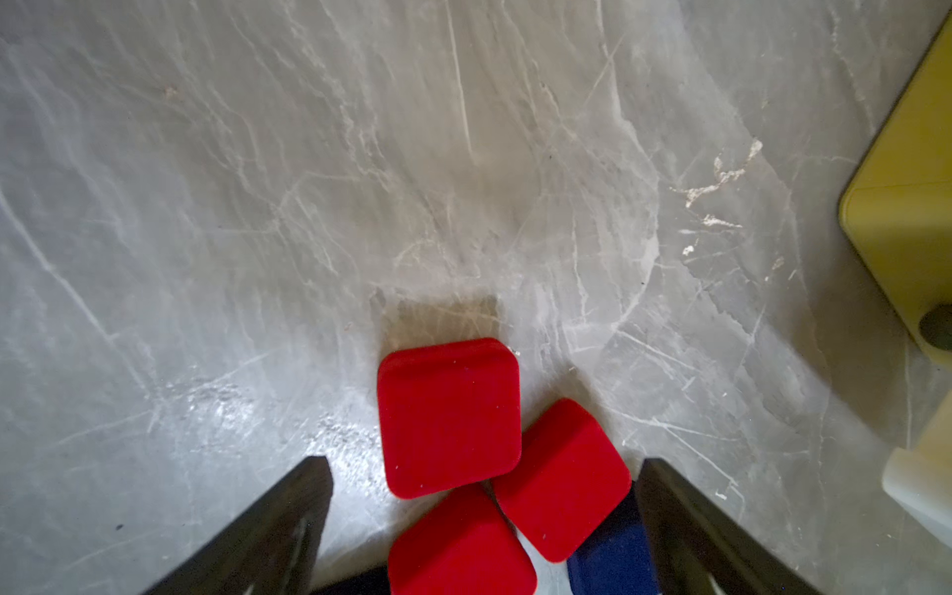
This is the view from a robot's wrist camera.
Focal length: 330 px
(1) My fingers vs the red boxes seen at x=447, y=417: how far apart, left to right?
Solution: Left: 0.5 inches
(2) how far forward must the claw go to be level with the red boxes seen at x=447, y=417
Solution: 1.4 inches
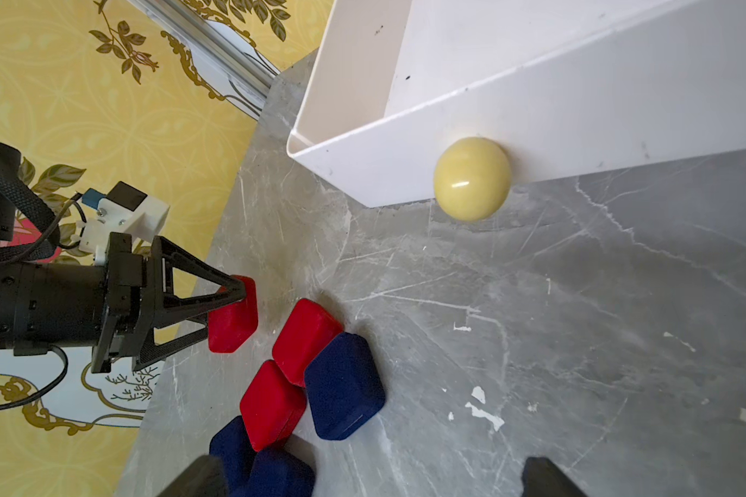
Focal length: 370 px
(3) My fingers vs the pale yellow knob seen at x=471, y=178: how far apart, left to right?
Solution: Right: 1.4 inches
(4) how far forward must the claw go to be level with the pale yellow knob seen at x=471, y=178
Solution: 2.6 inches
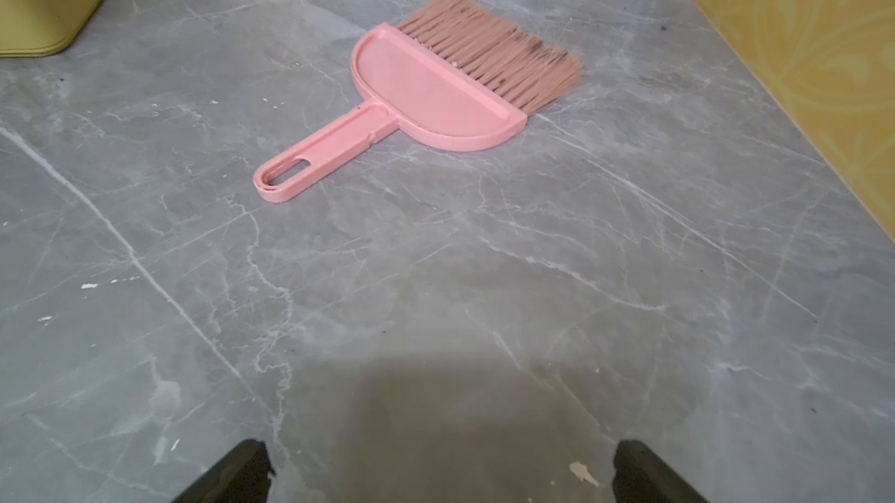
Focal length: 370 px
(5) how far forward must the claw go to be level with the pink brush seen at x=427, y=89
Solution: 7.0 inches
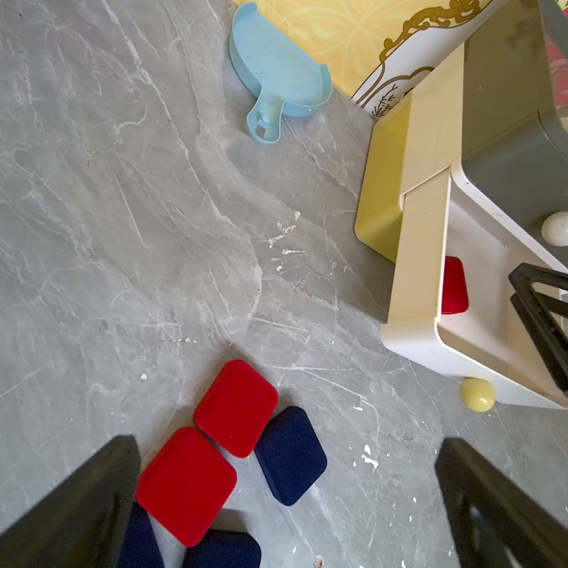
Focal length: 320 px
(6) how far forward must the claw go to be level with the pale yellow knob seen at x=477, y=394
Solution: 5.4 inches
